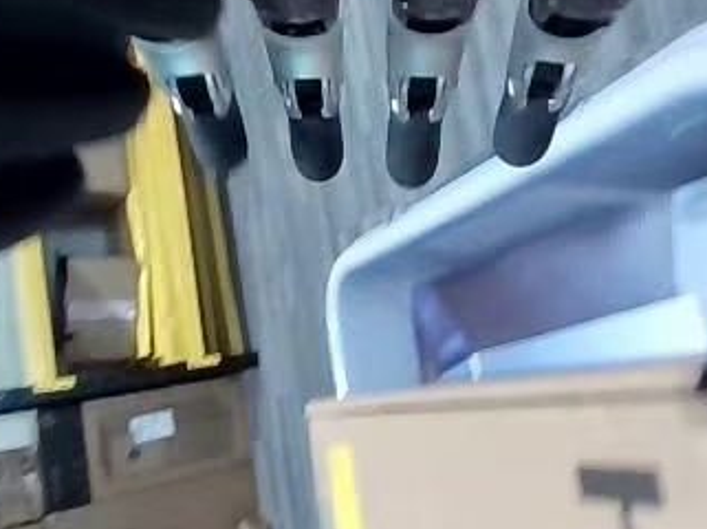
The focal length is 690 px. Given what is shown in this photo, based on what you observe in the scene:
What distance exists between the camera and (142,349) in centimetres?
181.4

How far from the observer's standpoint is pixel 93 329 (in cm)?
175.1

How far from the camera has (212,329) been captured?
72.99 inches

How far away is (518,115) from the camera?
0.487 ft

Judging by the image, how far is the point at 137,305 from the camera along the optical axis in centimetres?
183.2

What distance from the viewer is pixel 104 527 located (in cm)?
162.7

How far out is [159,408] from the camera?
69.20 inches

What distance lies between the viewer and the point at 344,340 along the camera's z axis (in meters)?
0.519

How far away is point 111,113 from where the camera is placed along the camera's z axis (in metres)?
0.076

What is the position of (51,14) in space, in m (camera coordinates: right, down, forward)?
(-0.027, -0.022, 0.061)

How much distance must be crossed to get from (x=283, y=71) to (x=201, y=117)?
0.030 m

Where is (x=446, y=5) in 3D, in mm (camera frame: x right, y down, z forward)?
(14, -39, 106)

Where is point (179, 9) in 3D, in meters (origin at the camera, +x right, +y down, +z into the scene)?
(-0.018, -0.026, 0.071)
